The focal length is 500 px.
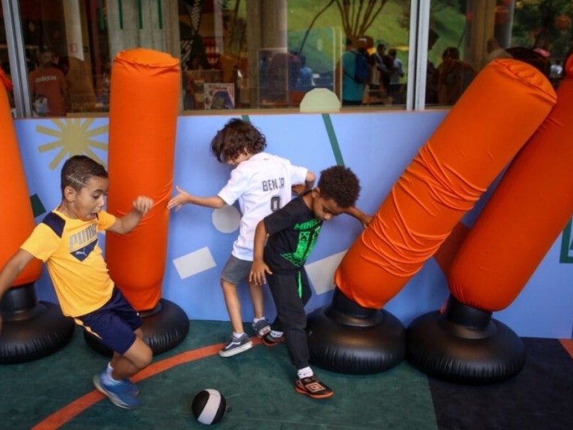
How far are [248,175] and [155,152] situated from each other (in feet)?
1.71

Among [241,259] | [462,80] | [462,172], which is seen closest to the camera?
[462,172]

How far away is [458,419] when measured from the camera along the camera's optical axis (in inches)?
96.7

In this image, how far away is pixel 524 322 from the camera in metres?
3.21

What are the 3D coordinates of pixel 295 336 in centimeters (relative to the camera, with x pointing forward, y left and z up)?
(266, -4, -64)

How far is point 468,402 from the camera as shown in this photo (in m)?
2.59

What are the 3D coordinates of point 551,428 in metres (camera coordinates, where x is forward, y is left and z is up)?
(2.40, -1.23, -0.99)

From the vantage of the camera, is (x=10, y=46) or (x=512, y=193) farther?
(x=10, y=46)

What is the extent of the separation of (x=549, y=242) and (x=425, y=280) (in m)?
0.81

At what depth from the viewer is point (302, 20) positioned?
15342mm

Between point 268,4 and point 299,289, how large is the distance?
1115cm

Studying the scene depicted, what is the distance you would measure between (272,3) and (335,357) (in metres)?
11.4

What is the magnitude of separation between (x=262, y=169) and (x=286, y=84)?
16.0ft

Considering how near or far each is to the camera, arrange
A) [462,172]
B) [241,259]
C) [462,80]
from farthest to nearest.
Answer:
[462,80], [241,259], [462,172]

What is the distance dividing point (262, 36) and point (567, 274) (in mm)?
10869

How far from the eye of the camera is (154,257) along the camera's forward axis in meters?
2.90

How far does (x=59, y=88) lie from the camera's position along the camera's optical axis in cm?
532

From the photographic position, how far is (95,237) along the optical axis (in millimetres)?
2366

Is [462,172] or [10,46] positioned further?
[10,46]

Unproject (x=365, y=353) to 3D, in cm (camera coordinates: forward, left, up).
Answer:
(275, -42, -75)

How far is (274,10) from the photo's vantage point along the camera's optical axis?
12.5 m

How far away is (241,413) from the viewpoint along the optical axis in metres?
2.48

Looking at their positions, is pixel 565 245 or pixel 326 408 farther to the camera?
pixel 565 245
